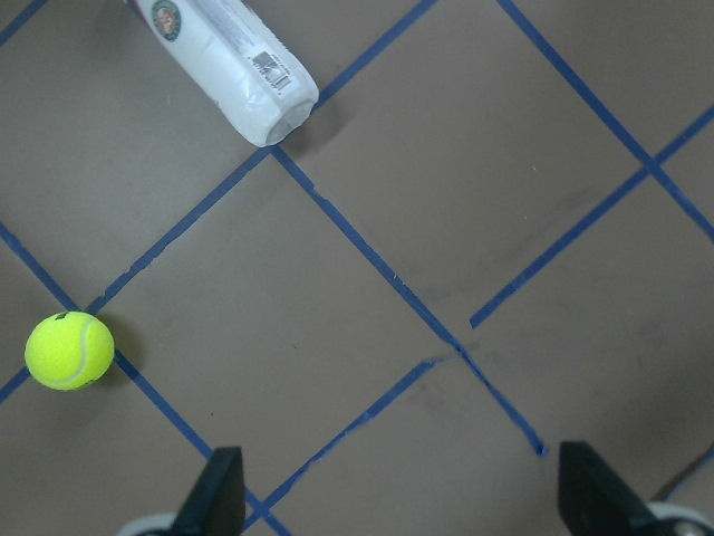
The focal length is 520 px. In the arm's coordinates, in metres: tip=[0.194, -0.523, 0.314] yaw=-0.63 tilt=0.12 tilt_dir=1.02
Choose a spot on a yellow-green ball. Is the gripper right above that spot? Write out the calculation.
Yellow-green ball: at (70, 345)
Spot straight below the gripper: (379, 337)
Gap right in the image ≈ -0.254 m
Gap up in the image ≈ 0.004 m
Image right, in the arm's axes = (cos(yaw), sin(yaw)) = (cos(-0.63), sin(-0.63)) = (0.808, -0.589)
Image up, in the arm's axes = (-sin(yaw), cos(yaw)) = (0.589, 0.808)
Move = gap right × image right + gap up × image up = -0.254 × (0.808, -0.589) + 0.004 × (0.589, 0.808) = (-0.203, 0.153) m
Target = tip + move = (0.194, -0.523) + (-0.203, 0.153) = (-0.009, -0.370) m
Distance to move = √((-0.203)² + 0.153²) = 0.254 m
Lined up (within 0.02 m)? 0.254 ≥ 0.02, so no
